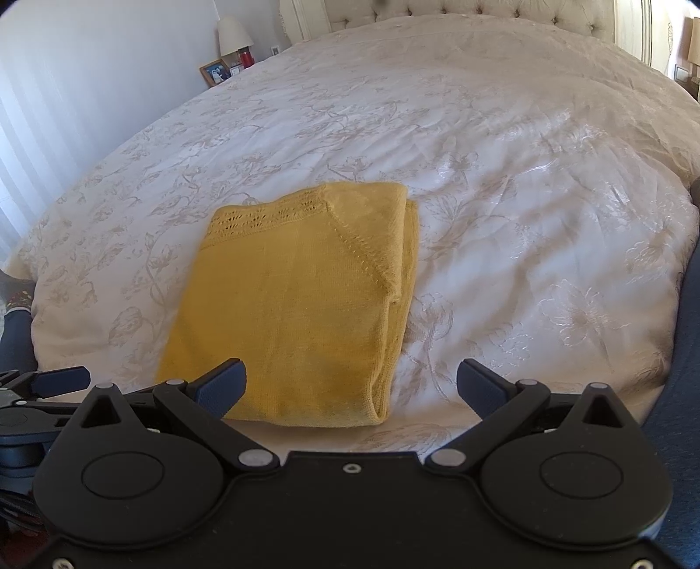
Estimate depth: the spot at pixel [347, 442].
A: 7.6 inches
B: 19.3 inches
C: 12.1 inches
A
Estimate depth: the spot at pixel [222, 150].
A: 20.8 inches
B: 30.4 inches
A
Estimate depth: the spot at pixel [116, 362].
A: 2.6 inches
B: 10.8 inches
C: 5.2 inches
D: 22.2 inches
B
